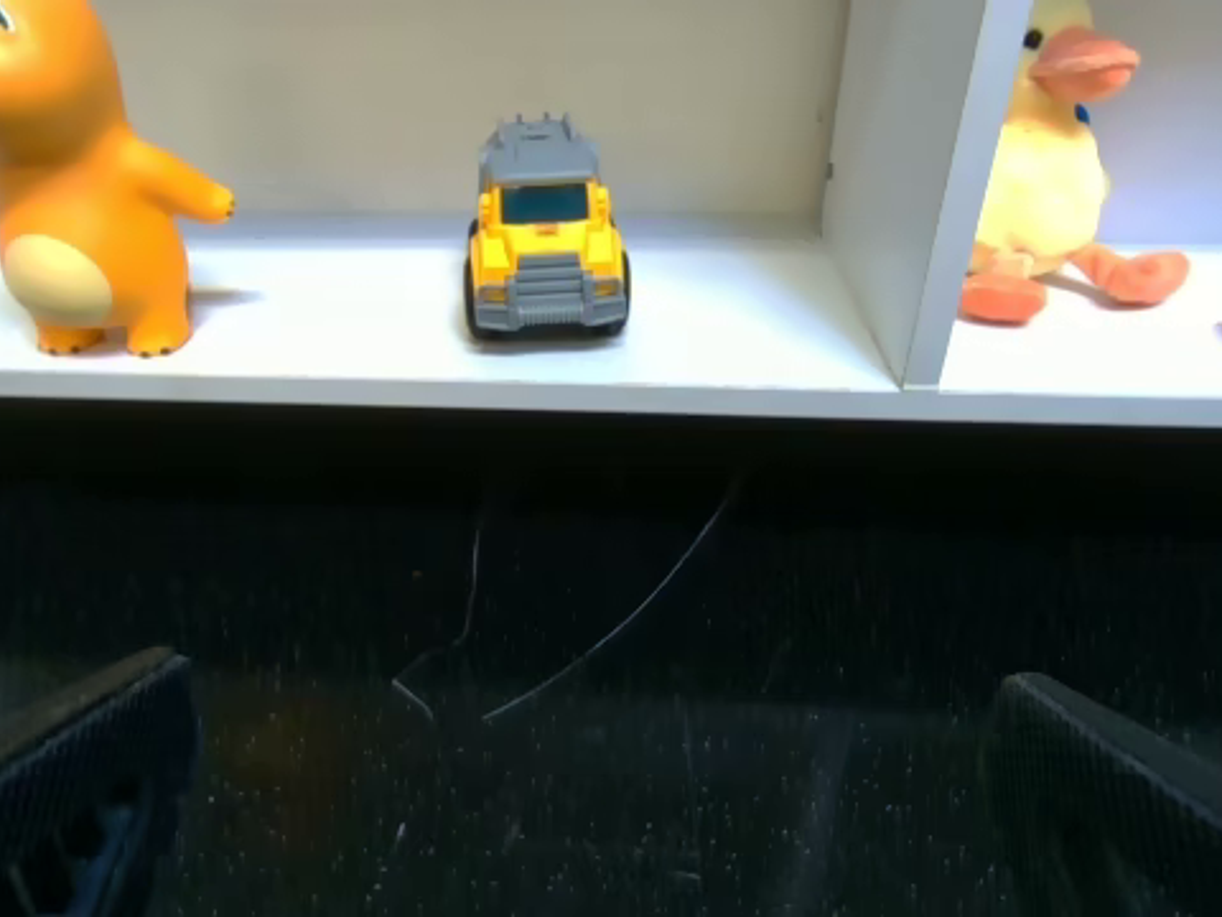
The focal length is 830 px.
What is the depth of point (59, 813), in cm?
7.4
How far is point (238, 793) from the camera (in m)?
0.26
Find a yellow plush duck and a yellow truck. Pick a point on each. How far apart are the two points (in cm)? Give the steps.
Yellow plush duck: at (1050, 179), depth ~ 32.4 cm
Yellow truck: at (546, 268), depth ~ 29.6 cm
Offset in the image plane ~ 20.4 cm
Depth offset = 32.4 - 29.6 = 2.8 cm
Total distance = sqrt(offset in the image plane**2 + depth offset**2) = sqrt(20.4**2 + 2.8**2) = 20.6 cm
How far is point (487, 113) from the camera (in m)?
0.44
